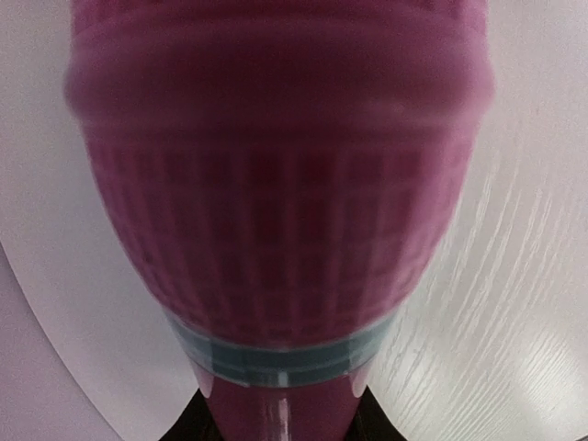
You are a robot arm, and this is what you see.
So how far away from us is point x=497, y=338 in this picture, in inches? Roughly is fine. 3 in.
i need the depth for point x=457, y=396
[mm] 100 mm.
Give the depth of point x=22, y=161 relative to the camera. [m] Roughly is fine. 0.07 m.
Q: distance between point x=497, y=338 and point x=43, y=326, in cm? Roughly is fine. 18 cm.
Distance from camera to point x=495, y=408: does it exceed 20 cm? No.
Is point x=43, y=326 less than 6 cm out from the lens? No.
